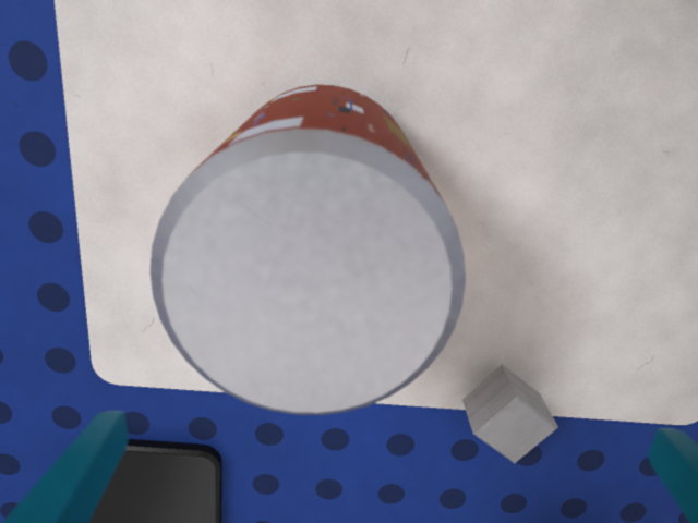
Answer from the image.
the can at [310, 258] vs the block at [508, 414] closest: the can
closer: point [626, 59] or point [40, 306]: point [626, 59]
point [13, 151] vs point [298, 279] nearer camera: point [298, 279]
